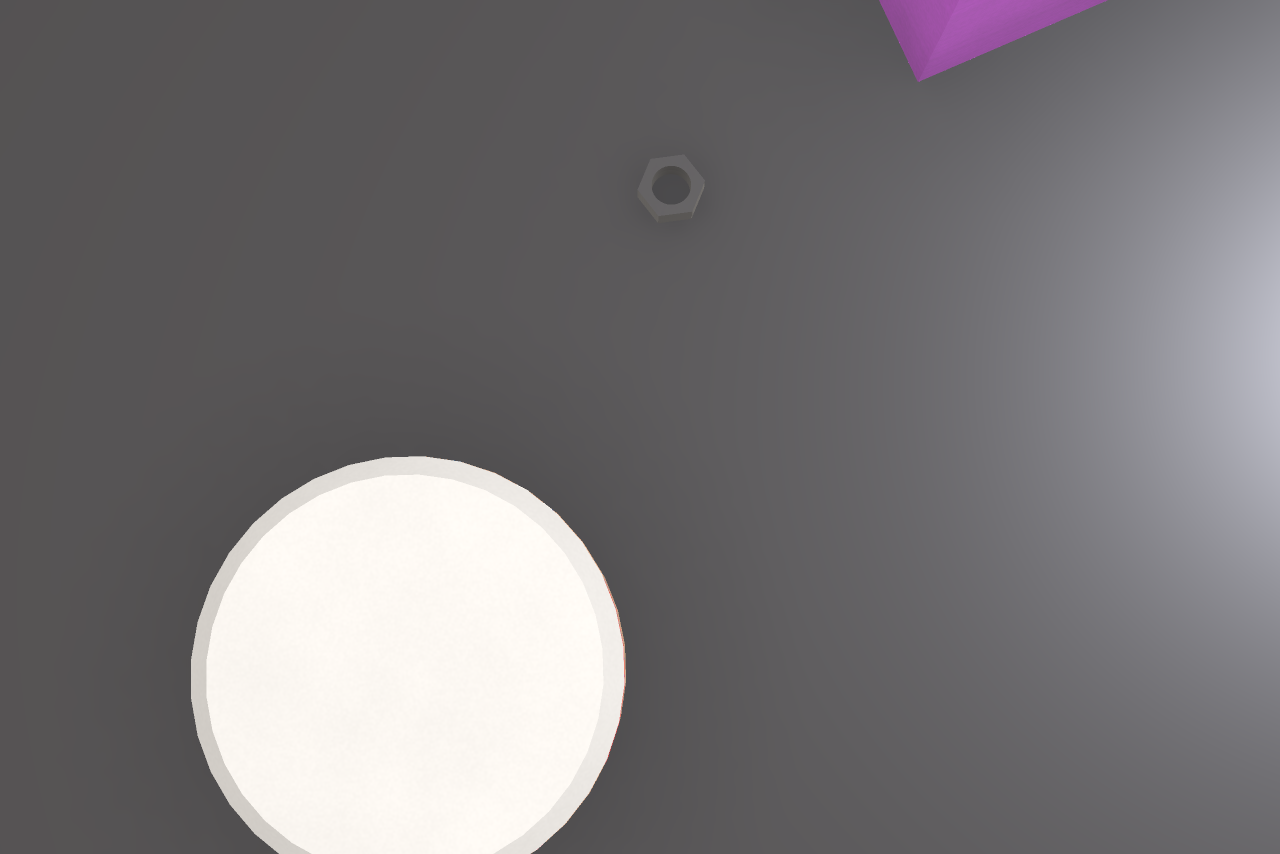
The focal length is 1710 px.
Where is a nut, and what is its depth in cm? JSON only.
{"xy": [676, 168], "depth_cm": 37.3}
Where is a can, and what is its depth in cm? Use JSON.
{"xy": [408, 665], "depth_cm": 33.1}
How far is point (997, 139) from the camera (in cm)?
37.9
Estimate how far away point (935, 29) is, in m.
0.353
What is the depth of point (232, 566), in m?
0.335
